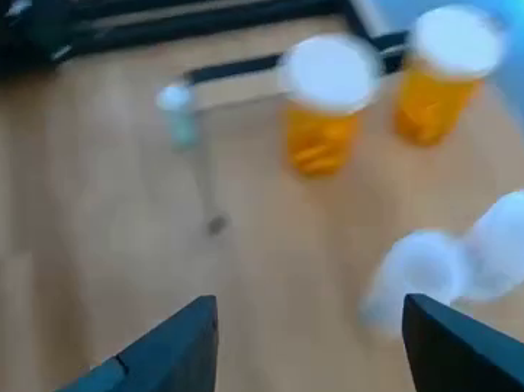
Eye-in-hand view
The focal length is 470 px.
If the orange vial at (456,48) tows the white cap at (330,66) behind it, which way is the pair heading in the image, right or left?
Answer: right
Would the orange vial have to move leftward in the image to sit directly above or below the white cap at (330,66)?
Answer: yes
